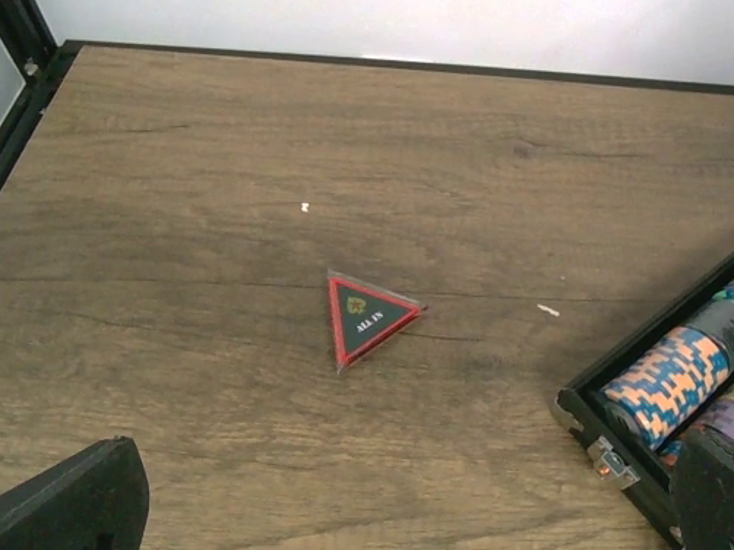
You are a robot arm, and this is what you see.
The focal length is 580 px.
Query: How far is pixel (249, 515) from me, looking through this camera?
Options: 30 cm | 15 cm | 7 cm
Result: 30 cm
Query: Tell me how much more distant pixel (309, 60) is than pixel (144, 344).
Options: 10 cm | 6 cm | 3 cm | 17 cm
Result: 17 cm
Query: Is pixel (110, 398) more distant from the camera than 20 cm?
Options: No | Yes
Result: Yes
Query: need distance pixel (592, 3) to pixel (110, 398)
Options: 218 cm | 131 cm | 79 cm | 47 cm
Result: 47 cm
